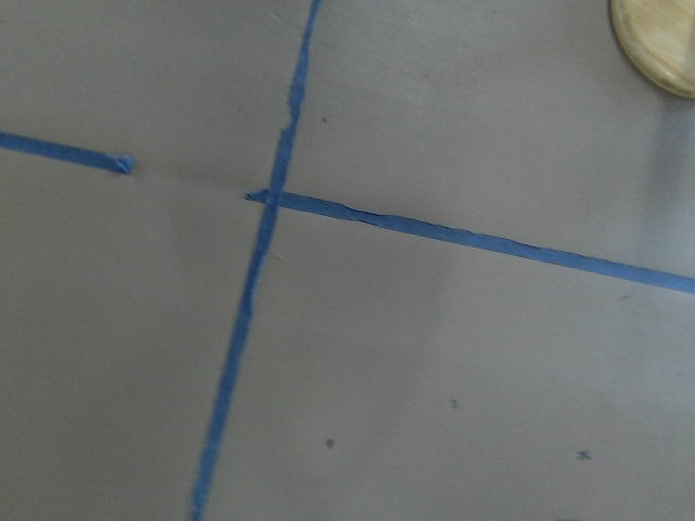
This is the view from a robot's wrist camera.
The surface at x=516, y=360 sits 329 millimetres from the camera.
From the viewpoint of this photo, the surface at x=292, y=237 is 322 millimetres away.
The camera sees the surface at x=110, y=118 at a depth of 318 millimetres.
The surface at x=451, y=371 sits 326 millimetres from the camera.
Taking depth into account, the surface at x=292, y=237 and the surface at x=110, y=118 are 137 millimetres apart.
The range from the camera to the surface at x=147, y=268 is 315 millimetres.
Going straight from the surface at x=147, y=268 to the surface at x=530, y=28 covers 300 millimetres.
